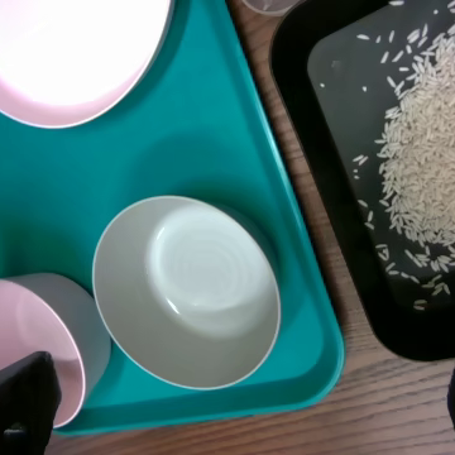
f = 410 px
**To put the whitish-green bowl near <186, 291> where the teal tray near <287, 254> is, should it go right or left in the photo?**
right

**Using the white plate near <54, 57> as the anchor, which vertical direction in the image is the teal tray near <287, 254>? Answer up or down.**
down

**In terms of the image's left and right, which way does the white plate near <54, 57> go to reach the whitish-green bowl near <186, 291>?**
right

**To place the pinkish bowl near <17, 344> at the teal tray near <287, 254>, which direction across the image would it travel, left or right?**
right

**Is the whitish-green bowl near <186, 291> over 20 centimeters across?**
no

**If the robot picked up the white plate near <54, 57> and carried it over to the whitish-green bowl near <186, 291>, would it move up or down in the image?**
down

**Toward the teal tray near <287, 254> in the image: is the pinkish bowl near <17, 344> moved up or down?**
up

